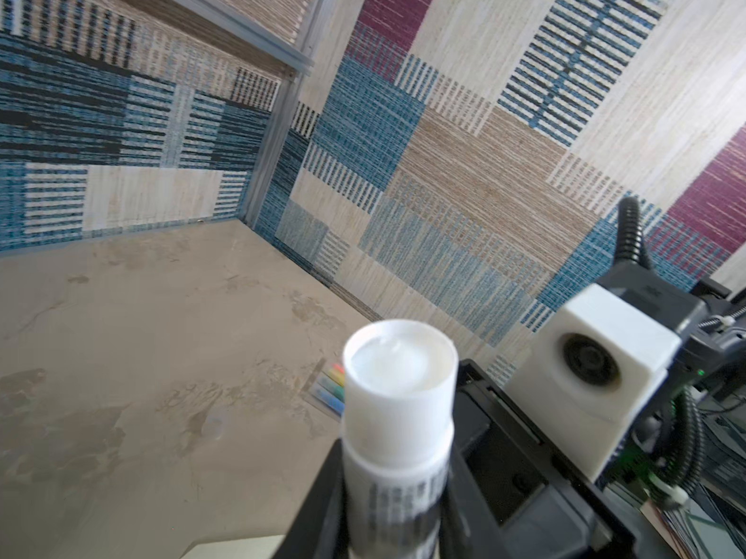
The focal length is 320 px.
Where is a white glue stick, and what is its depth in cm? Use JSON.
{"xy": [389, 395], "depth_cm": 5.8}
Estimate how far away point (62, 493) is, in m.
0.279
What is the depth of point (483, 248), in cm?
69.1
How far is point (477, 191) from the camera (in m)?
0.665
